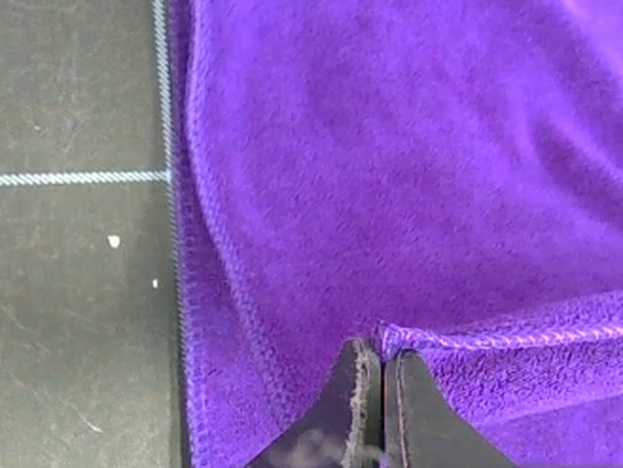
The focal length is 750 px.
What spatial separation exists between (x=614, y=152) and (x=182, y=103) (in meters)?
0.165

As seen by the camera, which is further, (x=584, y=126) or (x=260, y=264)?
(x=584, y=126)

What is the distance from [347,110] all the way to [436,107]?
33mm

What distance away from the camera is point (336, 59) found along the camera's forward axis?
247mm

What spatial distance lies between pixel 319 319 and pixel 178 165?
0.220 feet

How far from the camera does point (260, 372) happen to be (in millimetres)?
237

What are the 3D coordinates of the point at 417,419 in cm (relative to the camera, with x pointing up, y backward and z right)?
(-2.5, -10.0, 1.5)

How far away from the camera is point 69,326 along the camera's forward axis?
0.760 ft

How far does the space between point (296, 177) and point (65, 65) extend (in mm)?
76

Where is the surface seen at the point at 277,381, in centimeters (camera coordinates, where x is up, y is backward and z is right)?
(-4.6, -23.2, -1.0)

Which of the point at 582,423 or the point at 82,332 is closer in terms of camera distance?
the point at 82,332

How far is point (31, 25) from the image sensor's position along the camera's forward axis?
9.18 inches

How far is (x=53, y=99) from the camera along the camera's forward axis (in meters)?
0.234

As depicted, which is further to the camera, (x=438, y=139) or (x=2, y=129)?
(x=438, y=139)

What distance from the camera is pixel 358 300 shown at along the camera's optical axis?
239 mm

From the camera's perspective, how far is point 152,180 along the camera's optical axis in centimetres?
24.5

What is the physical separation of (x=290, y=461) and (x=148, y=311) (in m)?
0.162

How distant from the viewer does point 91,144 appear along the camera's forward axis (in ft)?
0.781

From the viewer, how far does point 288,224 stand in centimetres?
23.7

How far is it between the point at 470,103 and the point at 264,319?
0.348 feet

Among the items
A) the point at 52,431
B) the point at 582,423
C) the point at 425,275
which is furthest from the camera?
the point at 582,423

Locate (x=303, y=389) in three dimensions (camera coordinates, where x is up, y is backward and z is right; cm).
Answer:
(-4.9, -23.3, -0.2)

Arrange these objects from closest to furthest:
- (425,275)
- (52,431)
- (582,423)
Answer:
(52,431) → (425,275) → (582,423)
